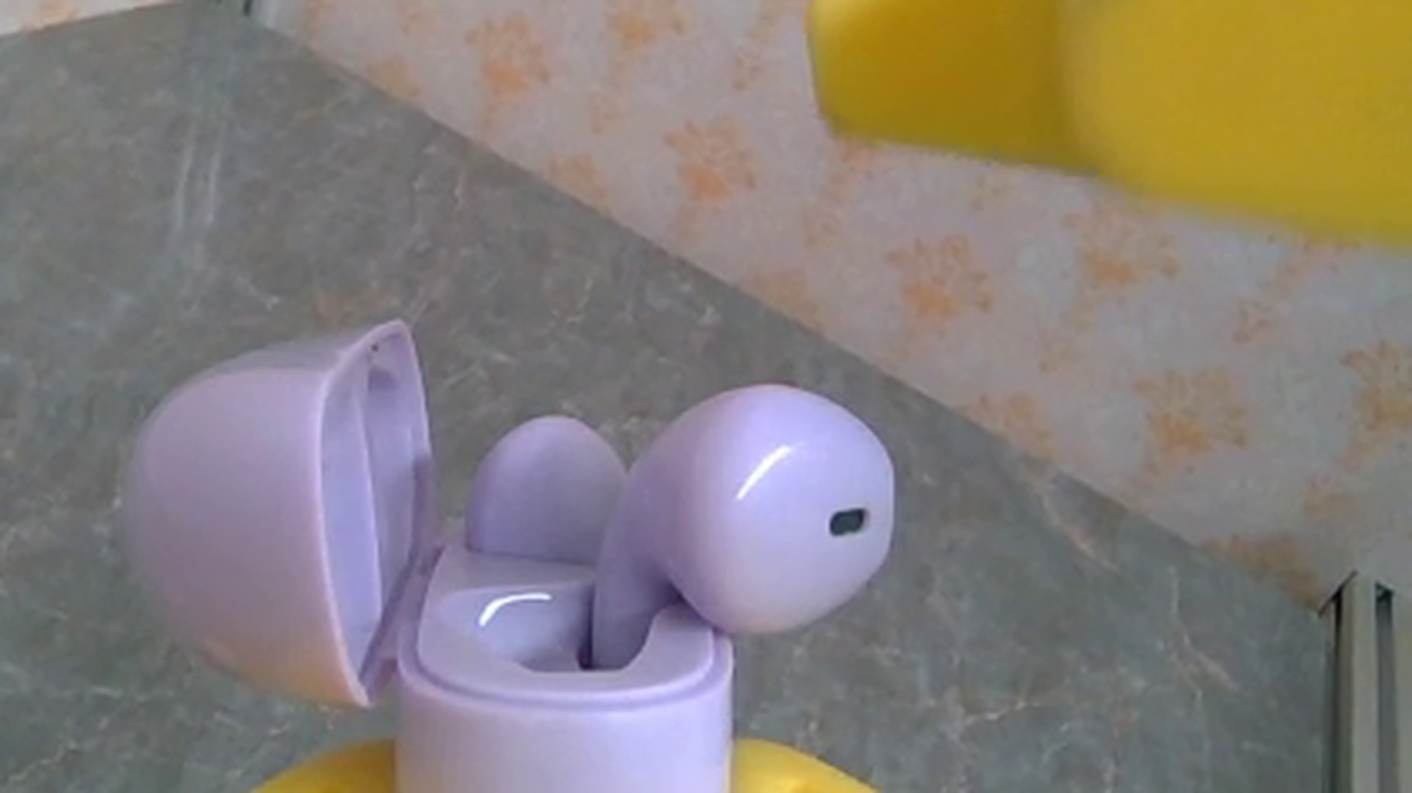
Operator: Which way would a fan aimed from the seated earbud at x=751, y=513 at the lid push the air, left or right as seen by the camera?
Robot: left
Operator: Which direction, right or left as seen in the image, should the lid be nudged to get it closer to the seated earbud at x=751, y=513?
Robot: right
